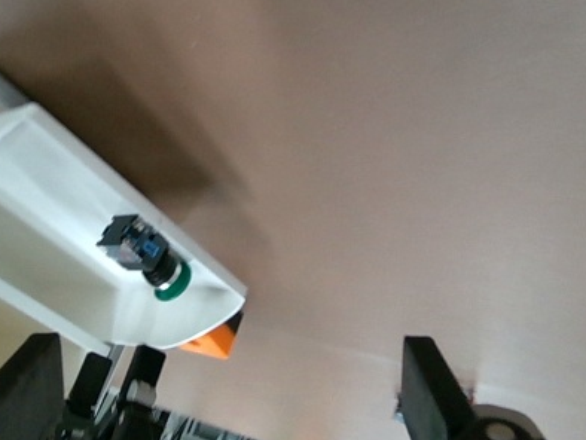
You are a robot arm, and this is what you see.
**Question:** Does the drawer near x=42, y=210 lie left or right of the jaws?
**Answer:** left

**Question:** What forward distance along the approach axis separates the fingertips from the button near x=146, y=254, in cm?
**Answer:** around 28.6 centimetres

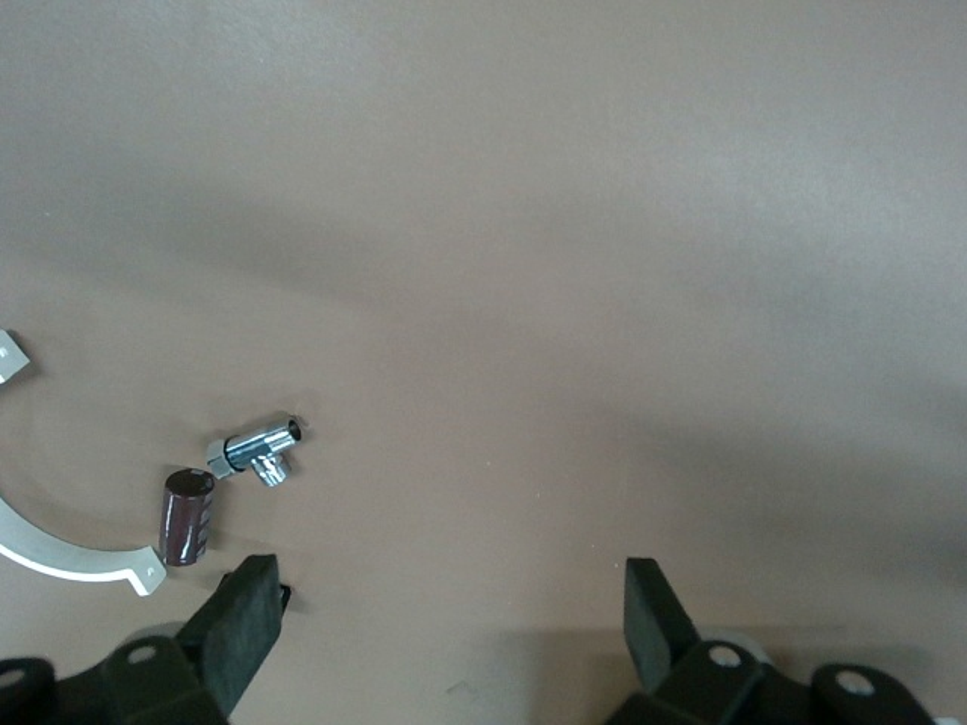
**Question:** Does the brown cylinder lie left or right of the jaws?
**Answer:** left

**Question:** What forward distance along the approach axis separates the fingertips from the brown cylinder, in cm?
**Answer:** around 21.0 centimetres

